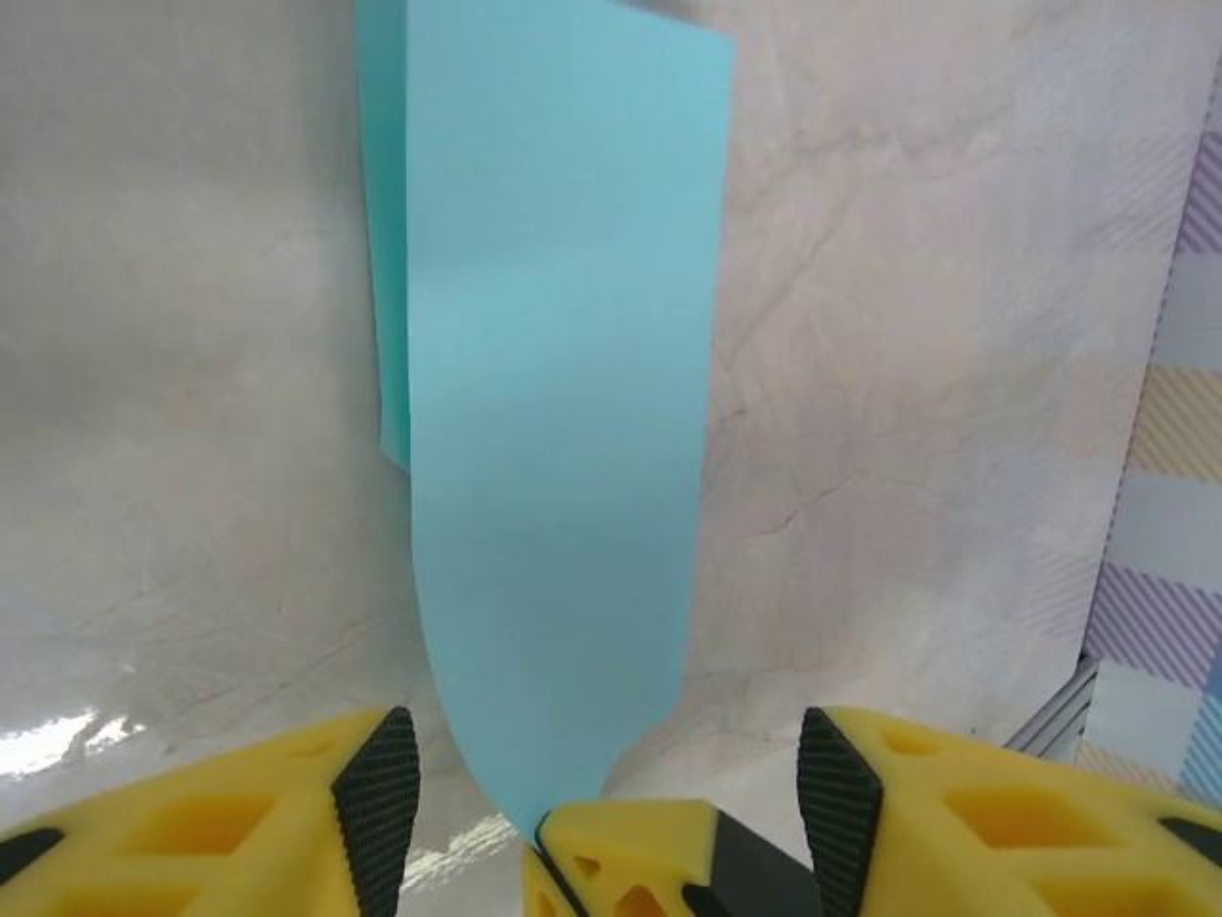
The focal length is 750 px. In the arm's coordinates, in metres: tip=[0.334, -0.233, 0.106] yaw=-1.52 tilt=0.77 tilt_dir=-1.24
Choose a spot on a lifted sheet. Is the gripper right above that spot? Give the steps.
Lifted sheet: at (554, 383)
Spot straight below the gripper: (318, 555)
Error right in the picture ≈ 0.057 m
Error up in the picture ≈ 0.030 m
Picture right, in the arm's axes = (cos(yaw), sin(yaw)) = (cos(-1.52), sin(-1.52)) = (0.051, -0.999)
Picture up, in the arm's axes = (-sin(yaw), cos(yaw)) = (0.999, 0.051)
Move = error right × picture right + error up × picture up = 0.057 × (0.051, -0.999) + 0.030 × (0.999, 0.051) = (0.033, -0.055) m
New position = tip + move = (0.334, -0.233) + (0.033, -0.055) = (0.367, -0.288) m
Distance to move = √(0.033² + (-0.055)²) = 0.064 m
Lined up (within 0.02 m)? 0.064 ≥ 0.02, so no
